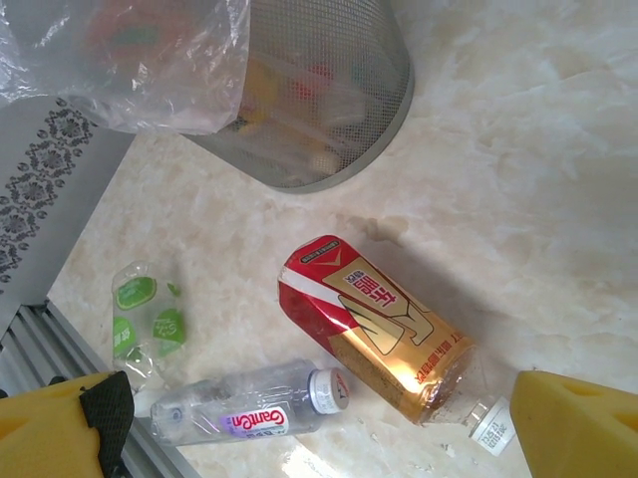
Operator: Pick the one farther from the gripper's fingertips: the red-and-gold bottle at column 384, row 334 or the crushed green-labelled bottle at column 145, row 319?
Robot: The crushed green-labelled bottle
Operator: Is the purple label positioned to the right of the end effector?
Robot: No
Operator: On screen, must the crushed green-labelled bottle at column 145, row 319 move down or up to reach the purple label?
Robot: Down
